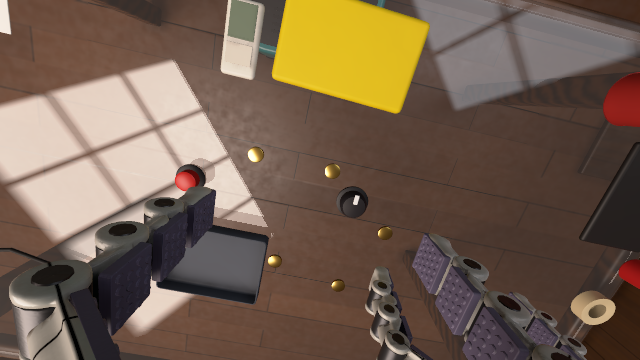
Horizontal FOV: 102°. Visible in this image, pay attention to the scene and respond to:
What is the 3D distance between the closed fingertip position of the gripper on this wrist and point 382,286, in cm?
9.4

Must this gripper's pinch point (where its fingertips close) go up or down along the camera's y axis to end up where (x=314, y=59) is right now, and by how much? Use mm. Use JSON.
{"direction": "up", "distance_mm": 214}

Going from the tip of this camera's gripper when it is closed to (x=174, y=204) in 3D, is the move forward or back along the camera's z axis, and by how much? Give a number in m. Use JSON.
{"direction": "back", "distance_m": 0.034}

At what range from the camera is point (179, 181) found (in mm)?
455

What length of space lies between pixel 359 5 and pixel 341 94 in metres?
0.126

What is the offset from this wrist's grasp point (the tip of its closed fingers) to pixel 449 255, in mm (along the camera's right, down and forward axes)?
(63, 9, -20)

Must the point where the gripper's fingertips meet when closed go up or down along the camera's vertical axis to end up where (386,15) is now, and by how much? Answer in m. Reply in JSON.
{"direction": "up", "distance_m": 0.270}

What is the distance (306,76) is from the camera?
41.1 centimetres

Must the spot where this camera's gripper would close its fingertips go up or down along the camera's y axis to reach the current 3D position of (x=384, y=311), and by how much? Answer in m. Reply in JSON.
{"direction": "down", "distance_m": 0.063}

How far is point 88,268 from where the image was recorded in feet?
0.234

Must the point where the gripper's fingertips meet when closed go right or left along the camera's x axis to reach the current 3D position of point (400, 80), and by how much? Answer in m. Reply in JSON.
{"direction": "right", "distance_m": 0.128}

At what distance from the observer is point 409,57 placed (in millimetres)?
403

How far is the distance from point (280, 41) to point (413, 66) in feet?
0.685

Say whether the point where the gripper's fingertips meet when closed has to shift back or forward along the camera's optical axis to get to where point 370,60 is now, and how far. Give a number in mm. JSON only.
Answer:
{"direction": "forward", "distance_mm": 258}

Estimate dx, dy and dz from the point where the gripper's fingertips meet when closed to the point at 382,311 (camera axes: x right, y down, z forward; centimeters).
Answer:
(4.4, 6.3, 3.2)

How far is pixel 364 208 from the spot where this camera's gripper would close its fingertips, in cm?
33.1

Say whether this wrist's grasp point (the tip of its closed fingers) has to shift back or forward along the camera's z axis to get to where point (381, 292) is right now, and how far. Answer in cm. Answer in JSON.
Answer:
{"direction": "forward", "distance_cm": 5.2}

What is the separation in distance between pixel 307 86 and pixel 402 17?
17.2cm

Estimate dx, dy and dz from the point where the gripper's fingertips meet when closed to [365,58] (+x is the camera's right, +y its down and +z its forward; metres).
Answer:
(0.071, -0.215, 0.257)

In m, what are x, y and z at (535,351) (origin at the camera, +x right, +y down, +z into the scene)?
(0.066, 0.052, 0.080)
